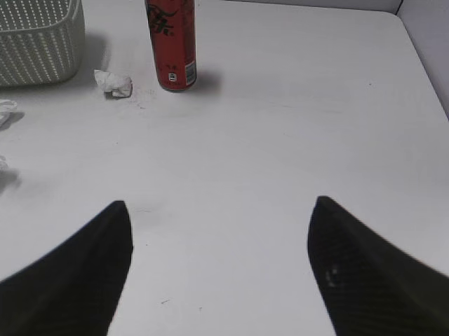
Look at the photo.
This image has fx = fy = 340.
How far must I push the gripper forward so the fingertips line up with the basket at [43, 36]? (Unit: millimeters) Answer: Ignoring sideways offset, the basket at [43, 36] is ahead of the fingertips along the approach axis by 345 mm.
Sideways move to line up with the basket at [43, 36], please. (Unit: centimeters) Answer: Measured sideways from the fingers, the position of the basket at [43, 36] is 20.9 cm to the left.
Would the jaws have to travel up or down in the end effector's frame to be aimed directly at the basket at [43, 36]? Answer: In the gripper frame, the vertical direction toward the basket at [43, 36] is up.
